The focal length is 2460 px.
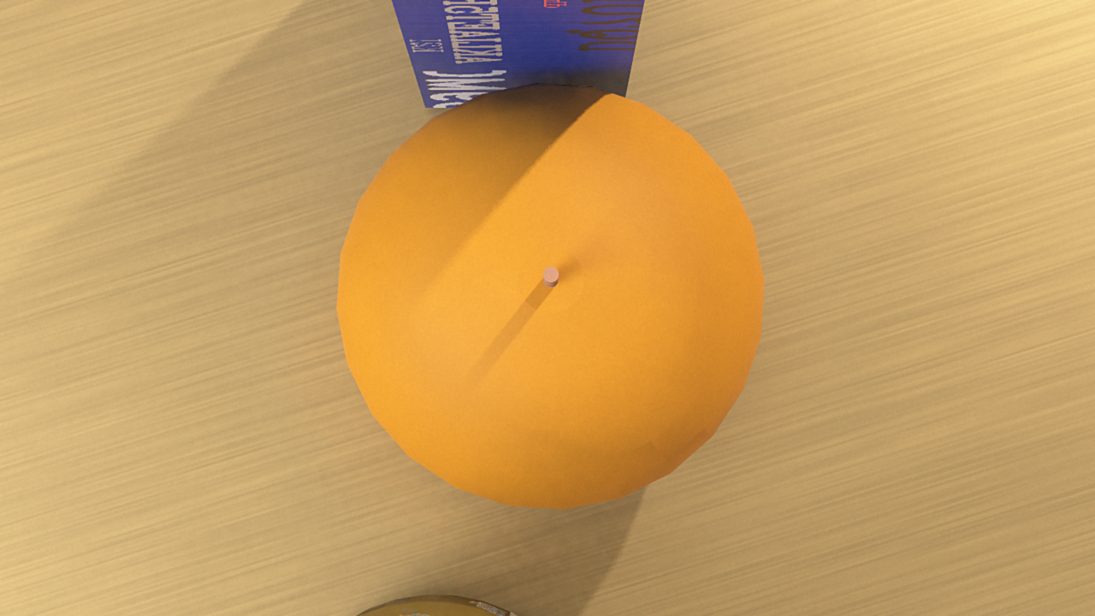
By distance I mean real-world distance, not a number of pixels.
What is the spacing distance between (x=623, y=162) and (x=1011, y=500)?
4.52 inches

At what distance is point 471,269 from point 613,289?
0.024m

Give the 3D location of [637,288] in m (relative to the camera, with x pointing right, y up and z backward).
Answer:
(0.015, 0.003, -0.407)

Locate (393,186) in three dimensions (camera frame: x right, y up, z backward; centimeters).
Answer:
(-2.7, 2.1, -42.2)

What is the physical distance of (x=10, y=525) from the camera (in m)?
0.472

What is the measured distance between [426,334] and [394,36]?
0.090 m

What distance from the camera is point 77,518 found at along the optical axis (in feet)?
1.550

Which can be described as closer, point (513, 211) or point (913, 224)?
point (513, 211)

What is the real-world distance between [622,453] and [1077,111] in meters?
0.126

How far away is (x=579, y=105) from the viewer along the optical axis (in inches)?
16.62

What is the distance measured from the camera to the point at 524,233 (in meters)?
0.407

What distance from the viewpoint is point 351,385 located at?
47.4cm

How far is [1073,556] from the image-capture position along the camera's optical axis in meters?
0.472

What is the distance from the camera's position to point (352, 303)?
1.391 feet

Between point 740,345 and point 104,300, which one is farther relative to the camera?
point 104,300

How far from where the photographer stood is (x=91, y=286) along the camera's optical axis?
0.476m

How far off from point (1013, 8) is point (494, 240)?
132 millimetres

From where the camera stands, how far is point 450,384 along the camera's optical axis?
410 millimetres

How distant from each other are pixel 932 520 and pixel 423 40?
14.3 centimetres

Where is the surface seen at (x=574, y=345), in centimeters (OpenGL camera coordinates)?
(0.4, -0.6, -40.6)

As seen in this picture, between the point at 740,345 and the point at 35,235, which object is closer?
the point at 740,345
